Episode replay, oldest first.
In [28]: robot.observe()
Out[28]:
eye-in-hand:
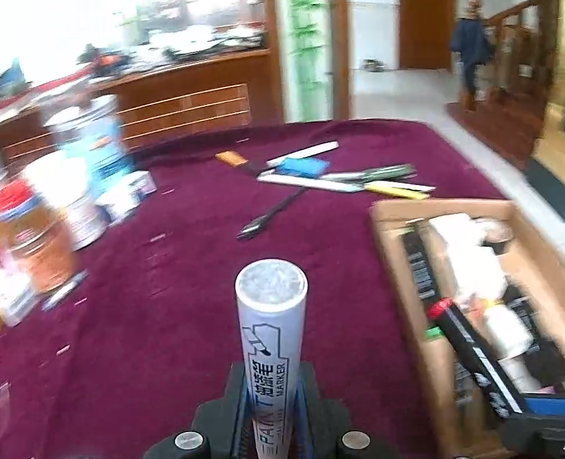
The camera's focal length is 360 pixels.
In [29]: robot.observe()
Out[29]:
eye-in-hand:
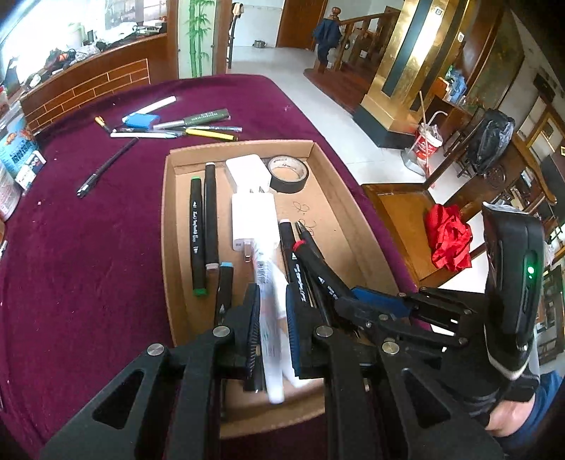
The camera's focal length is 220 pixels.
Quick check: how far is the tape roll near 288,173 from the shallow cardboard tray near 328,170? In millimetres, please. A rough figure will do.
Approximately 58 mm
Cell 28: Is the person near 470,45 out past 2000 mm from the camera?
Yes
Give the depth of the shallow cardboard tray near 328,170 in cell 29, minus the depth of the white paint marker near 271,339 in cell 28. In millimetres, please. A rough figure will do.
198 mm
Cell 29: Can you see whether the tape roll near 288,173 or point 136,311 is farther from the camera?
The tape roll near 288,173
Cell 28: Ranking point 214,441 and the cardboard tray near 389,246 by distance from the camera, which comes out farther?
The cardboard tray near 389,246
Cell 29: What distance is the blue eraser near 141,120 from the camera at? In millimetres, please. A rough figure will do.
Approximately 310 mm
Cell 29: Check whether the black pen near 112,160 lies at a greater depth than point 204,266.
Yes
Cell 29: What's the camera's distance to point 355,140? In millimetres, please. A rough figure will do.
Approximately 1742 mm
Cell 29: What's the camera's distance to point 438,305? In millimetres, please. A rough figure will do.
Approximately 125 mm
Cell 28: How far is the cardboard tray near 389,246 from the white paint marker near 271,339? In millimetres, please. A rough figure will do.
Approximately 312 mm
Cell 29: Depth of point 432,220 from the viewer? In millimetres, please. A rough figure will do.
Approximately 641 mm
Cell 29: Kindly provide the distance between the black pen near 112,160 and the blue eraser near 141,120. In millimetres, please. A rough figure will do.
Approximately 101 mm
